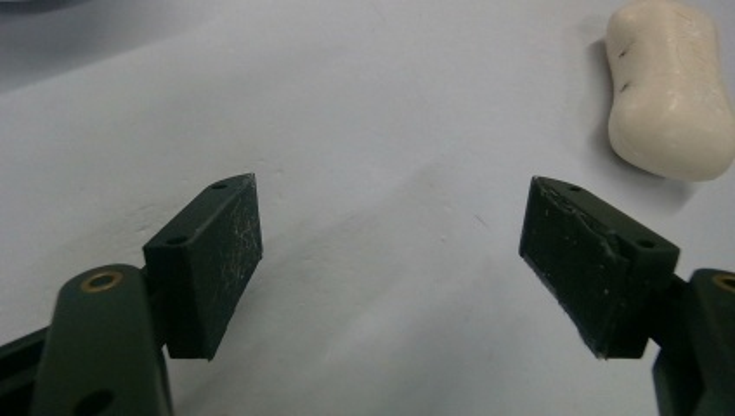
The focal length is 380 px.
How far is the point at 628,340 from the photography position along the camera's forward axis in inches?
2.92

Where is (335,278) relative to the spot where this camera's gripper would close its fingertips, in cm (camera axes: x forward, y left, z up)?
(1.3, 1.5, -2.7)

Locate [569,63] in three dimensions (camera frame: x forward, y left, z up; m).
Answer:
(0.188, -0.102, 0.073)

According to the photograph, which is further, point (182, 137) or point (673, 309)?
point (182, 137)

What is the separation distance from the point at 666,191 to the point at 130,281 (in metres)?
0.21

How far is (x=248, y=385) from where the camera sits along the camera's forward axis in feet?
0.34

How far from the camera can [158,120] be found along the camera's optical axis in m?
0.13

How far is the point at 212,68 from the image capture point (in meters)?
0.14

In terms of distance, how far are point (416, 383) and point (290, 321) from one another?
0.140ft

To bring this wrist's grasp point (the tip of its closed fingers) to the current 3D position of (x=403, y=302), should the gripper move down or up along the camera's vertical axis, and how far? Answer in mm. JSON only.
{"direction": "down", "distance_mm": 35}

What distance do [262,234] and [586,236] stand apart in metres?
0.09

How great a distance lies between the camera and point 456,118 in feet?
0.52

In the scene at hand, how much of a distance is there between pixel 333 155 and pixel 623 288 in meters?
0.10

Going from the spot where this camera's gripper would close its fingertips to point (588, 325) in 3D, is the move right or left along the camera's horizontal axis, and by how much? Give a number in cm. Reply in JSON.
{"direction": "right", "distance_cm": 4.2}

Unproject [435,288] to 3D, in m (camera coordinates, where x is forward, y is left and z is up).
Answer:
(0.127, -0.023, -0.027)

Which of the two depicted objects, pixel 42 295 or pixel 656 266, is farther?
pixel 42 295

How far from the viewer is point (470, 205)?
0.14 meters

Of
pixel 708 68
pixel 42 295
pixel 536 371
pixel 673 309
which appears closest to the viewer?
pixel 673 309

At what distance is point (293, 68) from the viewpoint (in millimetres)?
148

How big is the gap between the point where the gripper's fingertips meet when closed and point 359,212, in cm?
2.5

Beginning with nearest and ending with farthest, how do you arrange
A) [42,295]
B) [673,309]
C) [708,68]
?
[673,309] < [42,295] < [708,68]

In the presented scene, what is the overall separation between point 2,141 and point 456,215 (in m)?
0.15

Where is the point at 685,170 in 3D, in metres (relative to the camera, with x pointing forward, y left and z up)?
(0.150, -0.127, 0.015)

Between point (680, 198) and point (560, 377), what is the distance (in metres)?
0.11

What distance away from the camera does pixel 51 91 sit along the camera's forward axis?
4.83 inches

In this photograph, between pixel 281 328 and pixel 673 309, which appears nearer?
pixel 673 309

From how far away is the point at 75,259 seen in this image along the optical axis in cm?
10.6
